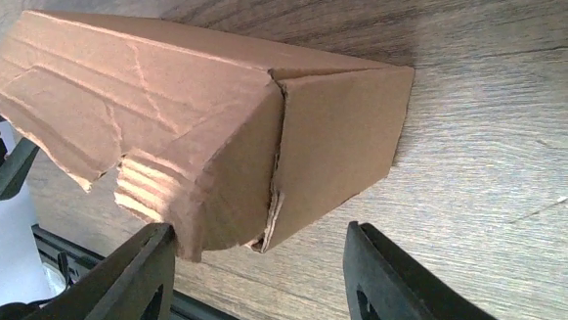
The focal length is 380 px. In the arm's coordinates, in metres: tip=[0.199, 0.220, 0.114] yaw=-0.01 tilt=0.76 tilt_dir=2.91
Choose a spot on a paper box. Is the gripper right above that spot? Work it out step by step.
Paper box: pixel (237, 137)
Going straight down, the gripper lands at: (418, 137)
Gap right in the picture ≈ -0.007 m
Gap up in the picture ≈ 0.028 m
Picture right, in the arm's axes = (cos(yaw), sin(yaw)) = (cos(-0.01), sin(-0.01)) = (1.000, -0.010)
Picture up, in the arm's axes = (-sin(yaw), cos(yaw)) = (0.010, 1.000)
Move = gap right * picture right + gap up * picture up = -0.007 * (1.000, -0.010) + 0.028 * (0.010, 1.000) = (-0.007, 0.028) m
New position = tip + move = (0.199, 0.220) + (-0.007, 0.028) = (0.192, 0.248) m
Length of the move = sqrt((-0.007)^2 + 0.028^2) = 0.029 m
Lined up (within 0.02 m)? 0.029 >= 0.02, so no
